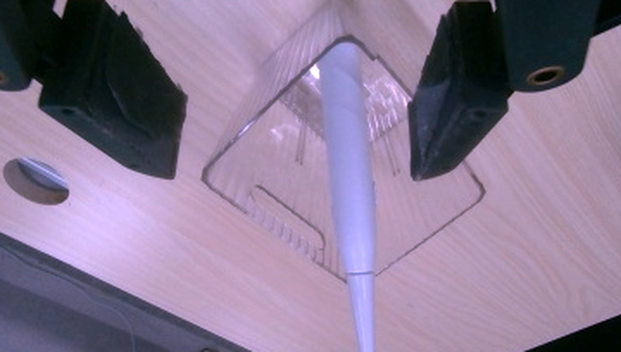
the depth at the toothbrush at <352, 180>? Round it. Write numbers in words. Eight inches.
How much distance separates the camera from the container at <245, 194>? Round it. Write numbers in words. Seven inches.
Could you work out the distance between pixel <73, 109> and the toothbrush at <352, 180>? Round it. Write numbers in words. Six inches.
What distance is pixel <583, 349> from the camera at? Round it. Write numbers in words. Twenty inches.
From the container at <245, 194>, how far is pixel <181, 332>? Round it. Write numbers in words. Fifty-nine inches.
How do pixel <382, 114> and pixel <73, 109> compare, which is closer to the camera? Pixel <73, 109>.
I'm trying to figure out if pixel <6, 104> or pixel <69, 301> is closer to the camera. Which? Pixel <6, 104>.
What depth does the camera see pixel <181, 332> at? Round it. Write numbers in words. Fifty-eight inches.
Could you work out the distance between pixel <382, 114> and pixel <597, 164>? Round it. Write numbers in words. Seven inches.
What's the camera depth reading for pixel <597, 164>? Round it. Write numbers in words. Twelve inches.
